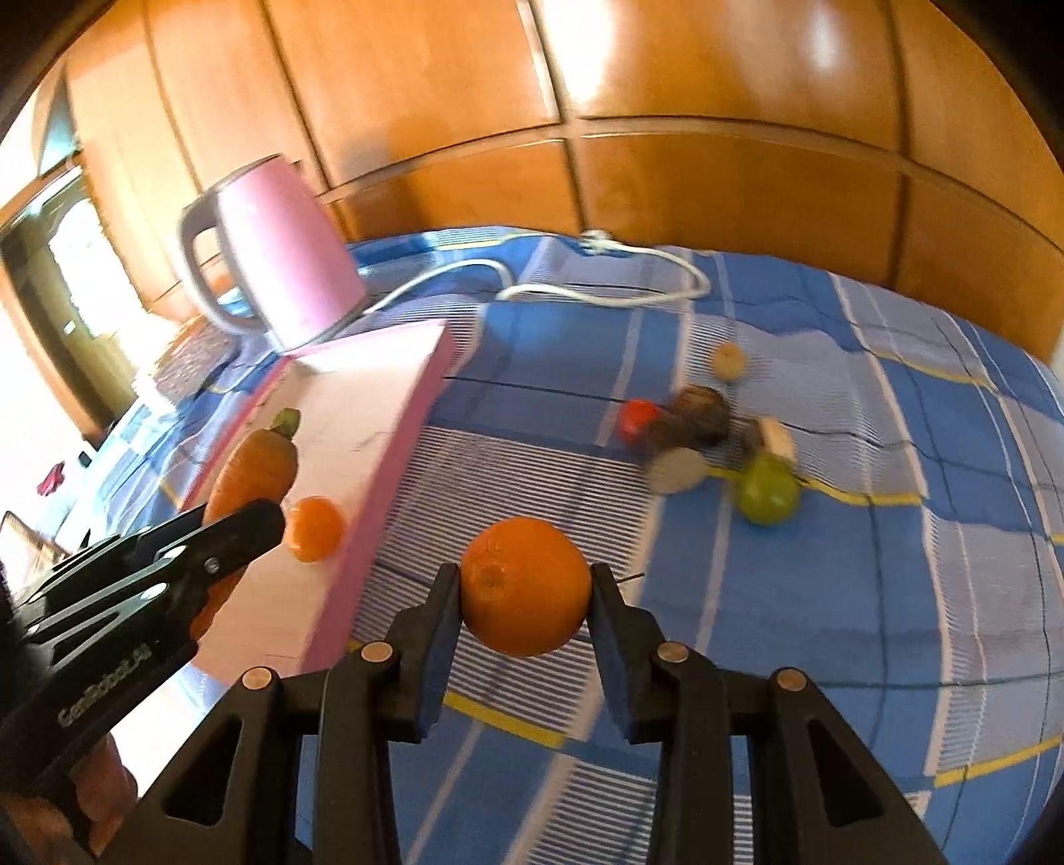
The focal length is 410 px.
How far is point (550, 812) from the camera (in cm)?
11.5
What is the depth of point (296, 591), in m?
0.204
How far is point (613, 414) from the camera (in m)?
0.256
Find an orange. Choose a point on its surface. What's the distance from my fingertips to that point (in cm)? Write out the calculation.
Where the fingertips would meet: pixel (526, 577), depth ~ 12.9 cm
Orange: pixel (526, 586), depth ~ 10.1 cm
Forward = object depth - fingertip depth = 10.1 - 12.9 = -2.8 cm
Right of the fingertips ~ 0.0 cm
Down from the fingertips ~ -0.6 cm
Straight-line distance = sqrt(forward**2 + right**2 + down**2) = sqrt((-2.8)**2 + 0.0**2 + (-0.6)**2) = 2.9 cm
